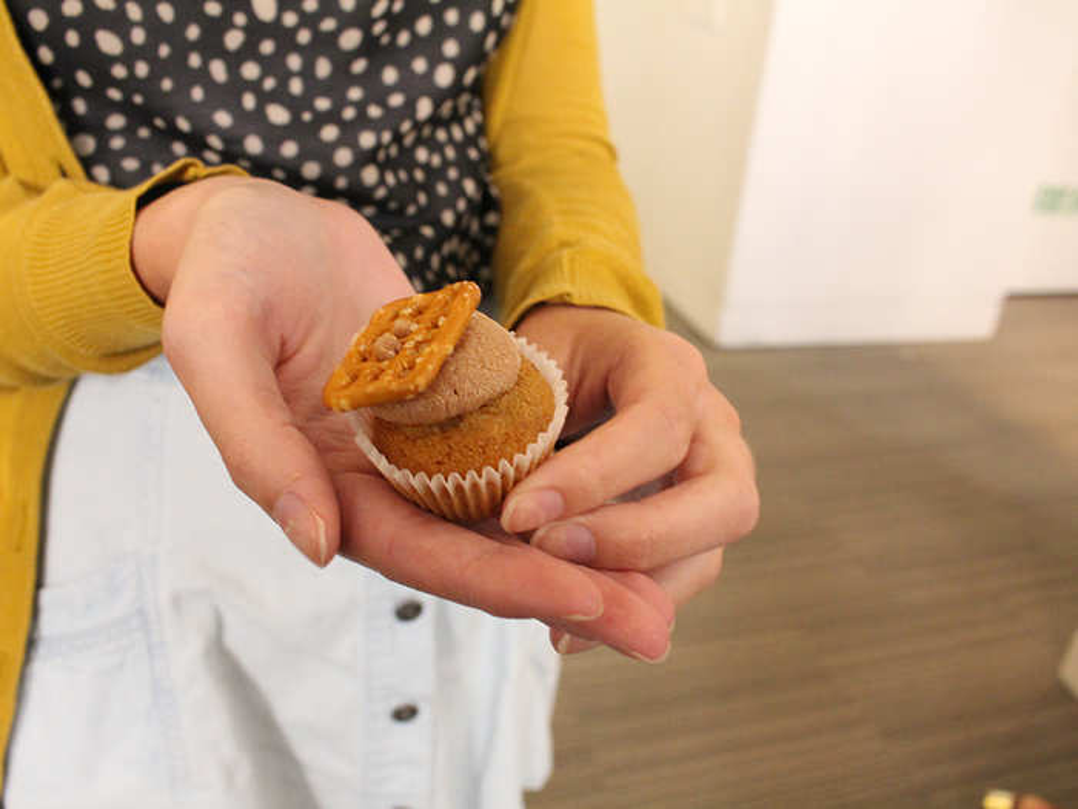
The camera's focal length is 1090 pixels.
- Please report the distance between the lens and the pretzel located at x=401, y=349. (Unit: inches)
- approximately 8.3 in
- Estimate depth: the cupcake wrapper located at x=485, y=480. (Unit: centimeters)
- approximately 22.8 cm
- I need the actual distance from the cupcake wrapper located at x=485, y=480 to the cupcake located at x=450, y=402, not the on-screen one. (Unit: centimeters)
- approximately 2.0 cm
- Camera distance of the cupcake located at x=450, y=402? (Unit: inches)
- approximately 8.6 in
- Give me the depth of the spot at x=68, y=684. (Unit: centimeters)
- approximately 23.5 cm
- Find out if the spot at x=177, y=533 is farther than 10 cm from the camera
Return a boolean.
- true
